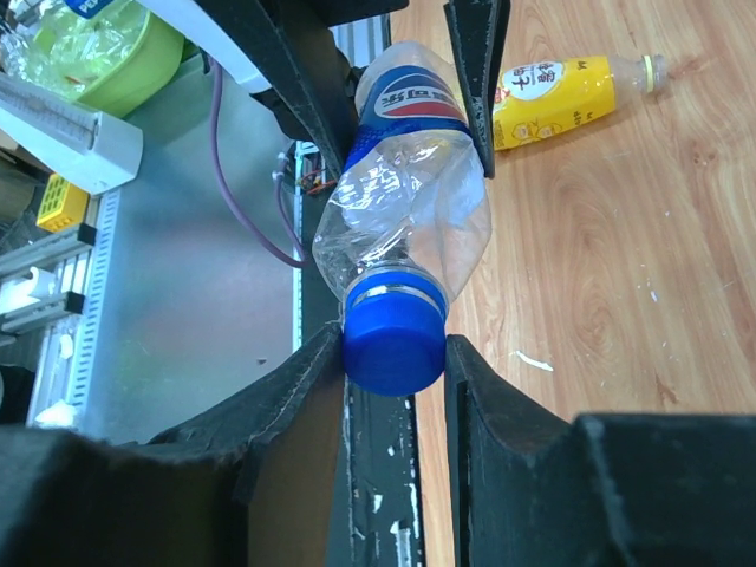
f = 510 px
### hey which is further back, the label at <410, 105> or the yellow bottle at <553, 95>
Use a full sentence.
Seen from the camera, of the label at <410, 105> and the yellow bottle at <553, 95> the further one is the yellow bottle.

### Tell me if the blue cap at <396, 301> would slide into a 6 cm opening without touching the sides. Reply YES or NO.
YES

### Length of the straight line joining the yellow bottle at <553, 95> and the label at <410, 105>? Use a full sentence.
The yellow bottle at <553, 95> and the label at <410, 105> are 26.7 cm apart.

